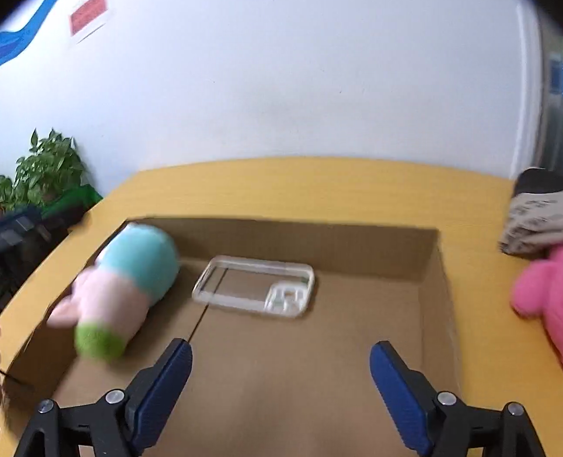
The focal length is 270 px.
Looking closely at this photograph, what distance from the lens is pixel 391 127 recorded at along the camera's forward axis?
0.66 meters

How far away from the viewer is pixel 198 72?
682mm

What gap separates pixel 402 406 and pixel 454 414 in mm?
21

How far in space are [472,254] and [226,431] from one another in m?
0.41

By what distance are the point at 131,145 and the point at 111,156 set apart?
0.14 metres

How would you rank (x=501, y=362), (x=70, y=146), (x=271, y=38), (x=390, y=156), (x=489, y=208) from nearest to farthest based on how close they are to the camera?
(x=501, y=362) < (x=489, y=208) < (x=271, y=38) < (x=390, y=156) < (x=70, y=146)

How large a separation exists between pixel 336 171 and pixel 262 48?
1.320 ft

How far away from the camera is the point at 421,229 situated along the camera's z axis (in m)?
0.25

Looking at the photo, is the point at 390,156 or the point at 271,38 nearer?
the point at 271,38

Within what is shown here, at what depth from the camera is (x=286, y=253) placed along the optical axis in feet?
1.08

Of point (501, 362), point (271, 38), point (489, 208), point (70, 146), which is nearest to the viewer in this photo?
point (501, 362)

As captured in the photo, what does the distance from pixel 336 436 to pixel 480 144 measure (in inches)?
31.82

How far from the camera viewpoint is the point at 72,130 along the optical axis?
0.87m

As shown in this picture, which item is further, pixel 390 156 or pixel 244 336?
pixel 390 156

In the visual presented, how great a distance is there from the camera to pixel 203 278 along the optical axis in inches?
13.68

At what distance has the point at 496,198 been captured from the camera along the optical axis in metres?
0.49

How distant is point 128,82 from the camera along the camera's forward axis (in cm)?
72.6

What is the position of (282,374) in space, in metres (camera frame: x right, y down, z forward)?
(0.001, 0.139, 0.231)

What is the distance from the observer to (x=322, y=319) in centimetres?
28.0

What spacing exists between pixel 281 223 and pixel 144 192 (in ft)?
1.94

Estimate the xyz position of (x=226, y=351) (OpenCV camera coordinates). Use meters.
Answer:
(-0.058, 0.129, 0.258)

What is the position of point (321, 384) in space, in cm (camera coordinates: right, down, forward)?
(3.8, 14.3, 21.7)

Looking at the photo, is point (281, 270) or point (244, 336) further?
point (281, 270)
